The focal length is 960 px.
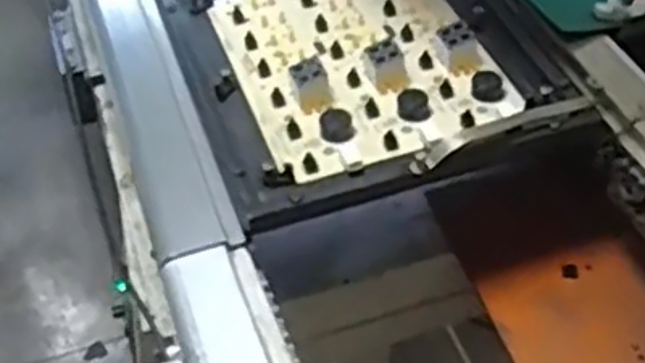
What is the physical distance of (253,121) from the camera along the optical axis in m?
0.626

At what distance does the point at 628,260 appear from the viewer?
0.642 m

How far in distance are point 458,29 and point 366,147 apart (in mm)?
122

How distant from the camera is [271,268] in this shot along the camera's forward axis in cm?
69.4

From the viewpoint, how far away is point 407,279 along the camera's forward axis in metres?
0.685

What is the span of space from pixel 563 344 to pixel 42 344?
41.65 inches

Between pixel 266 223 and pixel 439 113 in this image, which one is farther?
pixel 439 113

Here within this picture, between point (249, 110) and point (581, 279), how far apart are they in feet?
0.820

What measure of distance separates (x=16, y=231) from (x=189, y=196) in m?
1.099

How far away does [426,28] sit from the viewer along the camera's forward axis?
0.691m

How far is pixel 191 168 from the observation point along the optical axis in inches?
23.12

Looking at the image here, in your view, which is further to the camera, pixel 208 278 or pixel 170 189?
pixel 170 189

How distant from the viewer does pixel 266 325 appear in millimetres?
506

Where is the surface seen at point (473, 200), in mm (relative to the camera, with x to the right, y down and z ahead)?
(110, 14, 696)

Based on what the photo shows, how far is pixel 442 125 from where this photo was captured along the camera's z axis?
0.618 meters

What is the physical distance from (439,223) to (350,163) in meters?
0.131

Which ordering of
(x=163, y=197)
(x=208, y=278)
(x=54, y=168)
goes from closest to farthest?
1. (x=208, y=278)
2. (x=163, y=197)
3. (x=54, y=168)

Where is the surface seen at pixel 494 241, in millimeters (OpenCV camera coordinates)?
(121, 42, 674)

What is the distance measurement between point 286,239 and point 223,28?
160 mm

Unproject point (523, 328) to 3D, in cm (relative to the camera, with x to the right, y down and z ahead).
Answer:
(13.1, 9.6, 62.0)

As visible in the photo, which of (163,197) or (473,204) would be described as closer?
(163,197)

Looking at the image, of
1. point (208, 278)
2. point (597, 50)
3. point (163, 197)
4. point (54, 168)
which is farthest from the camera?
point (54, 168)

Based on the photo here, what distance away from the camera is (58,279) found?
1.514 meters
